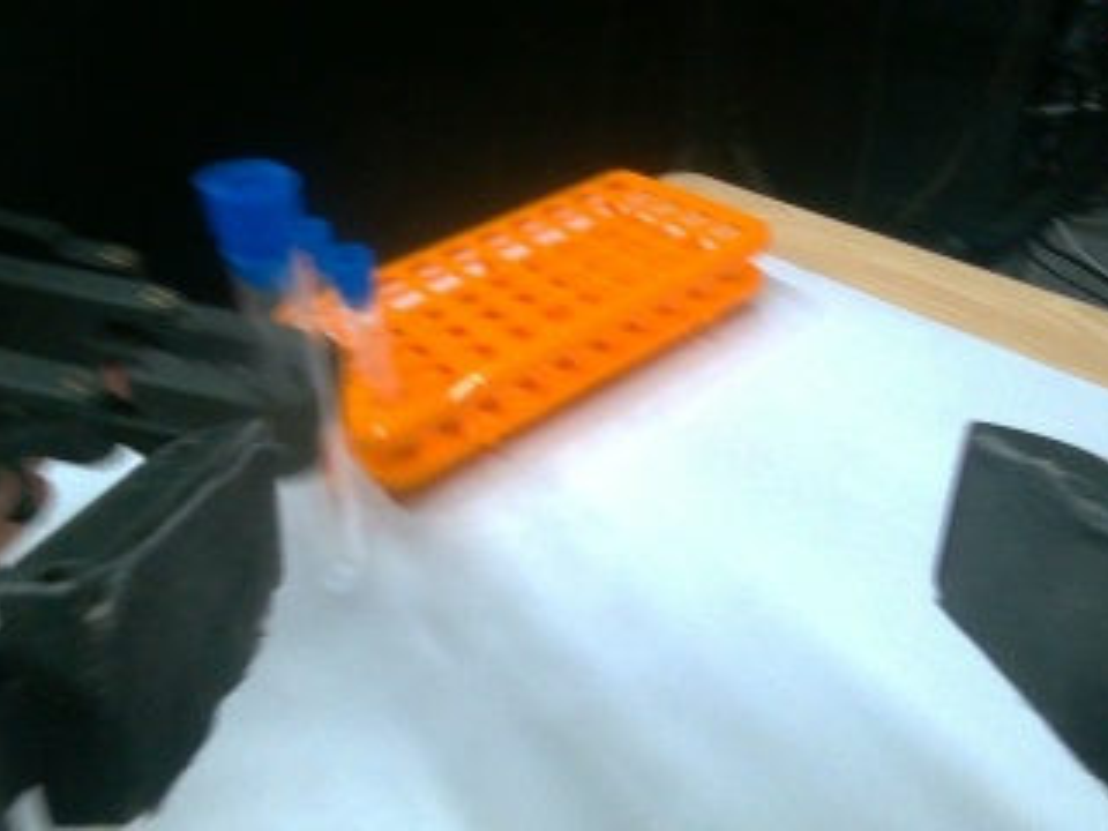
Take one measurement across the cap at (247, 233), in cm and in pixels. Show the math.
Actual size ≈ 2.3 cm
Edge pixels: (247, 161), (247, 278)
Size in the image = 278 − 161 = 117 px
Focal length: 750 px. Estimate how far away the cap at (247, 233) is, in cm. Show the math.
Distance = focal length × actual size ÷ size in the image = 750 × 2.3 ÷ 117 = 14.7 cm
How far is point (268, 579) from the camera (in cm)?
8.4
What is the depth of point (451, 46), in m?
1.12
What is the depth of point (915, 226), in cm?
143.3
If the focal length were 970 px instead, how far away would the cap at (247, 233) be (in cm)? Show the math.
Distance = focal length × actual size ÷ size in the image = 970 × 2.3 ÷ 117 = 19.1 cm
